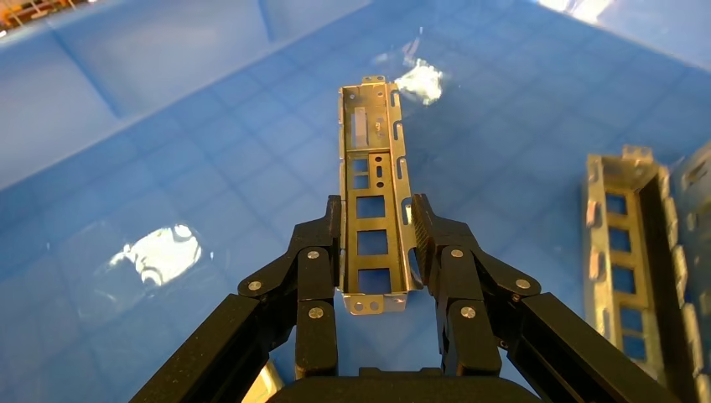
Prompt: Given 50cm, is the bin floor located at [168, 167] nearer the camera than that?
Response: Yes.

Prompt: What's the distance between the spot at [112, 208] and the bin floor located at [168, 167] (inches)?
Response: 1.5in.

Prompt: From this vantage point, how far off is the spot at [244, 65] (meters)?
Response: 0.278m.

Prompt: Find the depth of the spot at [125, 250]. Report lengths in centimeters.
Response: 19.3cm.

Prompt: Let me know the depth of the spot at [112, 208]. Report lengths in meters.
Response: 0.210m.

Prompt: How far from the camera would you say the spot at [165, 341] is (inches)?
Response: 6.5in.

